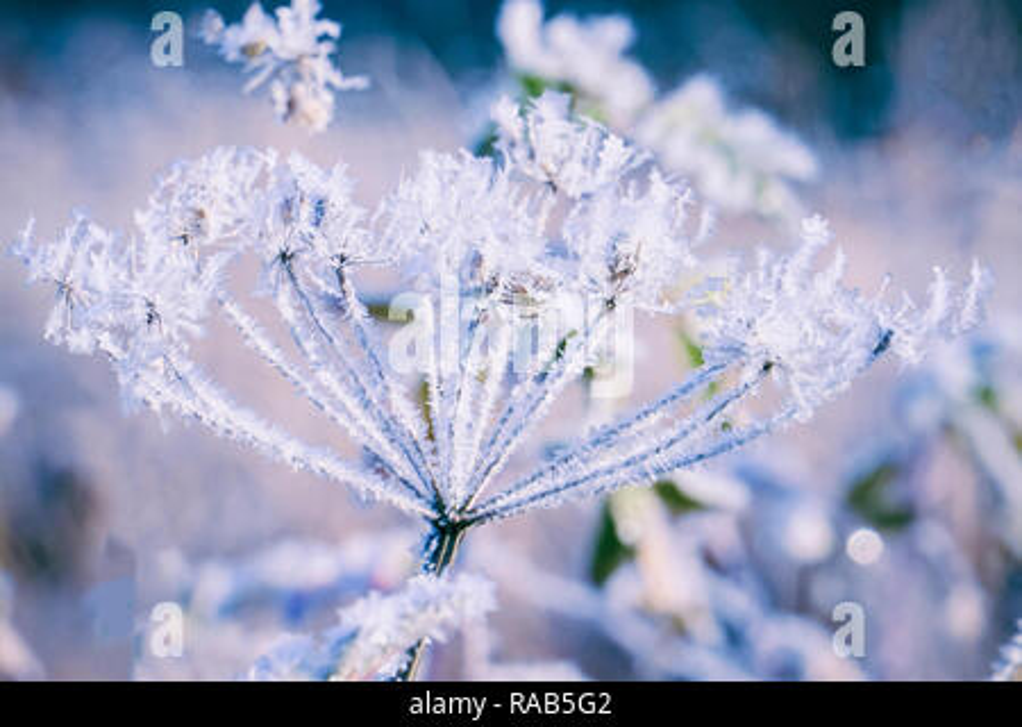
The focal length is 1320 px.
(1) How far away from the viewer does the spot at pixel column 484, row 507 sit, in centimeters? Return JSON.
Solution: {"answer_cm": 14.0}
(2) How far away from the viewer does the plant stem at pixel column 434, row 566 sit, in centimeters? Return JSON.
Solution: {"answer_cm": 13.5}
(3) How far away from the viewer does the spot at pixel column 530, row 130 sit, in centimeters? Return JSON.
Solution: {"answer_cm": 15.3}
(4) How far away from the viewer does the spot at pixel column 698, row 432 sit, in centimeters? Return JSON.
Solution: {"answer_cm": 14.1}
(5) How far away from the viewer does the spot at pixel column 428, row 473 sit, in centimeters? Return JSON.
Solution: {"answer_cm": 14.1}
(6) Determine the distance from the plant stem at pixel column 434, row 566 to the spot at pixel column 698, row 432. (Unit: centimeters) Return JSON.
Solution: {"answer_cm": 3.1}
